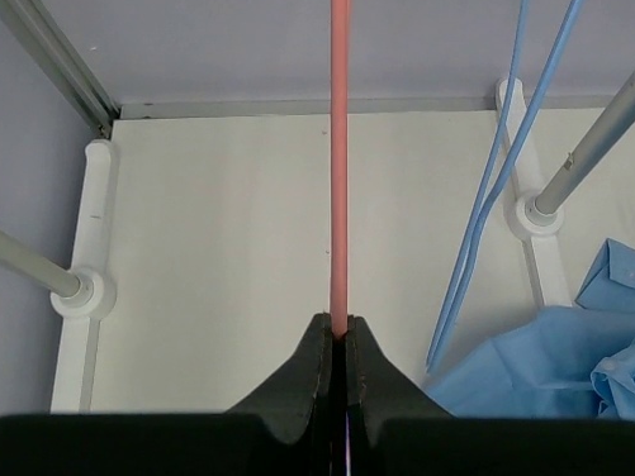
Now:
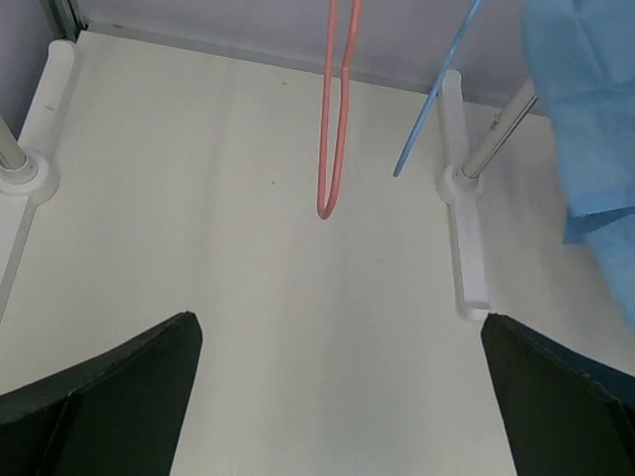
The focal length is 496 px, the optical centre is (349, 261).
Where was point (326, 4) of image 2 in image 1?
[353, 42]
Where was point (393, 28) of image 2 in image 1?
[433, 49]
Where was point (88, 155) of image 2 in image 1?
[139, 256]
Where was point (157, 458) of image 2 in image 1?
on the gripper
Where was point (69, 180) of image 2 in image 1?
[125, 287]
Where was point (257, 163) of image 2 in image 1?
[307, 232]
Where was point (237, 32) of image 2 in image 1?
[266, 86]
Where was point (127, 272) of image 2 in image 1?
[194, 378]
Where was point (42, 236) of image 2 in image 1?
[109, 351]
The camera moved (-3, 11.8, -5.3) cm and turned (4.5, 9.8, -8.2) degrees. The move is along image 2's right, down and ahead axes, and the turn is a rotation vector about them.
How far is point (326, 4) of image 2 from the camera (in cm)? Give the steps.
Match in image 1: (353, 42)
Lens distortion: small
Without the rotation = (353, 42) rotated by (-4.5, -9.8, 8.2) degrees = (297, 82)
Shift in y = 82 - 4 = 78 px
Pixels from centre = 82 - 261 = -179 px
Depth = (focal length * move down - pixels from centre * move ahead) / shift = (496 * 11.8 - (-179) * (-5.3)) / 78 = (5852.8 - 948.7) / 78 = 4904.1 / 78 = 62.9 cm
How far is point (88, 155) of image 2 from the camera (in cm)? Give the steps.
Match in image 1: (139, 256)
Lens distortion: small
Without the rotation = (139, 256) rotated by (-4.5, -9.8, 8.2) degrees = (31, 257)
Shift in y = 257 - 155 = 102 px
Pixels from centre = 257 - 261 = -4 px
Depth = (focal length * move down - pixels from centre * move ahead) / shift = (496 * 11.8 - (-4) * (-5.3)) / 102 = (5852.8 - 21.2) / 102 = 5831.6 / 102 = 57.2 cm
